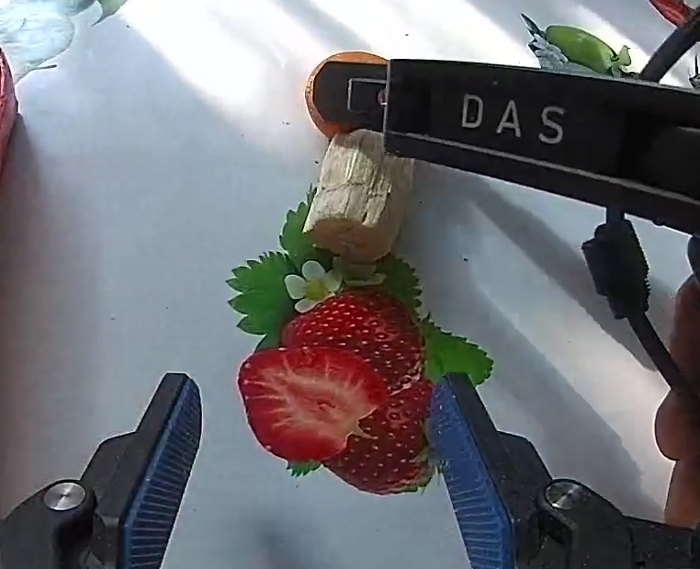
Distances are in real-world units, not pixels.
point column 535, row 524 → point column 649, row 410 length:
0.126 meters.
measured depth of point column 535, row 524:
0.078 meters.
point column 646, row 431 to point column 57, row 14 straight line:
0.280 meters.
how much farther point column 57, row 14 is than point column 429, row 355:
0.028 meters.
